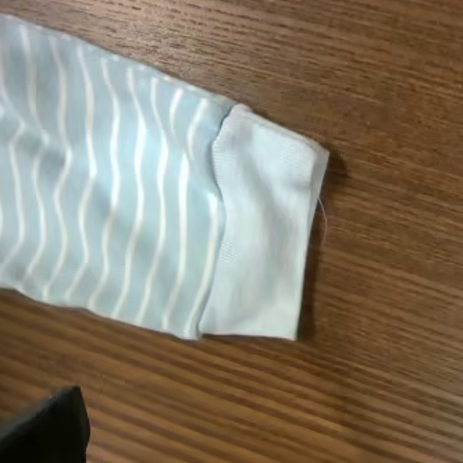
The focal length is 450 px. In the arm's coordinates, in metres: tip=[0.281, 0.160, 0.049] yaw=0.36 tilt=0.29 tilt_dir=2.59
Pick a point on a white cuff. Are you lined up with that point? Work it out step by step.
White cuff: at (262, 224)
Going straight down, the gripper lands at: (332, 312)
Gap right in the image ~ -0.023 m
Gap up in the image ~ 0.030 m
Image right, in the arm's axes = (cos(yaw), sin(yaw)) = (cos(0.36), sin(0.36)) = (0.936, 0.352)
Image up, in the arm's axes = (-sin(yaw), cos(yaw)) = (-0.352, 0.936)
Move = gap right * image right + gap up * image up = -0.023 * (0.936, 0.352) + 0.030 * (-0.352, 0.936) = (-0.032, 0.020) m
New position = tip + move = (0.281, 0.160) + (-0.032, 0.020) = (0.249, 0.180) m
Distance to move = sqrt((-0.032)**2 + 0.020**2) = 0.038 m
Lined up (within 0.02 m)? 0.038 >= 0.02, so no
